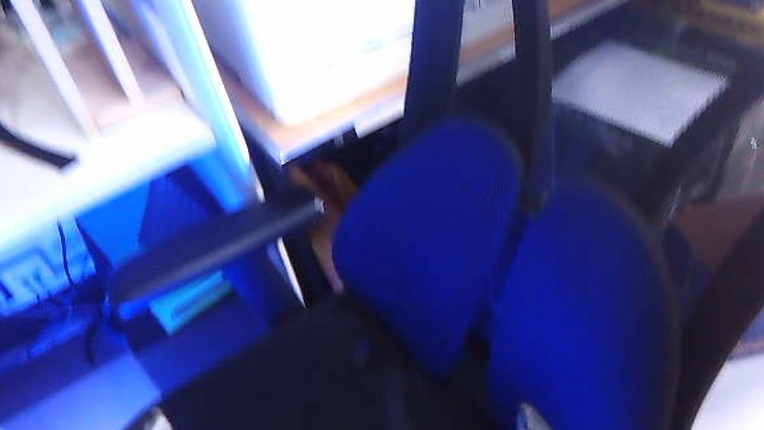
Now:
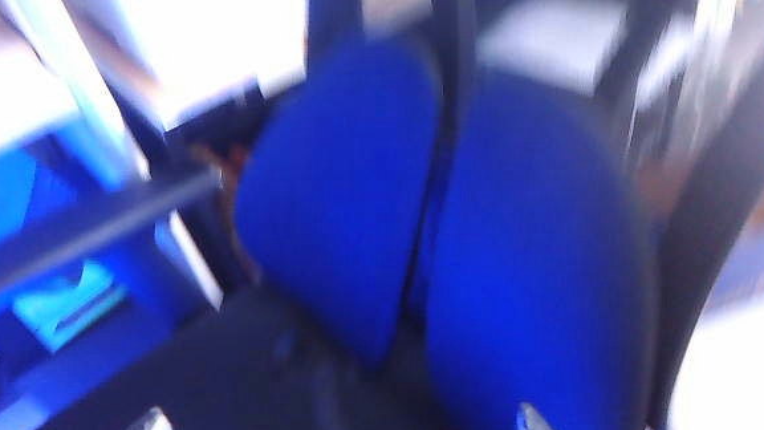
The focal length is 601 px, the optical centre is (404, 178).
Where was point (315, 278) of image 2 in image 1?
[395, 300]
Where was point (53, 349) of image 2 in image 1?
[169, 330]
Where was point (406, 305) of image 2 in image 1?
[470, 332]
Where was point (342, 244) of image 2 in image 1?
[423, 279]
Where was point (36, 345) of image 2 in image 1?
[156, 325]
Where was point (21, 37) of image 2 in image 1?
[170, 78]
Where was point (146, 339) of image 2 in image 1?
[241, 328]
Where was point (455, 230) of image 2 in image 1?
[521, 287]
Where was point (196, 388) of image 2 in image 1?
[290, 378]
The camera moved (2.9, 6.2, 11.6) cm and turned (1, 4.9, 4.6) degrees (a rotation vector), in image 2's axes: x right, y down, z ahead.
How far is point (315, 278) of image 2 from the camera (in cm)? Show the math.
Same point in image 1: (395, 300)
Lens distortion: small
Without the rotation = (395, 300) rotated by (-1, -4.9, -4.6) degrees = (354, 314)
Disparity in x = 354 - 315 = 39 px
Pixels from centre = 354 - 404 = -50 px
Depth = (focal length * move right - pixels from centre * move ahead) / disparity = (601 * 2.9 - (-50) * 11.6) / 39 = (1742.9 - (-580)) / 39 = 2322.9 / 39 = 59.6 cm
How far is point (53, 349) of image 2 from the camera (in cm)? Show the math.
Same point in image 1: (169, 330)
Lens distortion: small
Without the rotation = (169, 330) rotated by (-1, -4.9, -4.6) degrees = (120, 368)
Disparity in x = 120 - 53 = 67 px
Pixels from centre = 120 - 404 = -284 px
Depth = (focal length * move right - pixels from centre * move ahead) / disparity = (601 * 2.9 - (-284) * 11.6) / 67 = (1742.9 - (-3294.4)) / 67 = 5037.3 / 67 = 75.2 cm
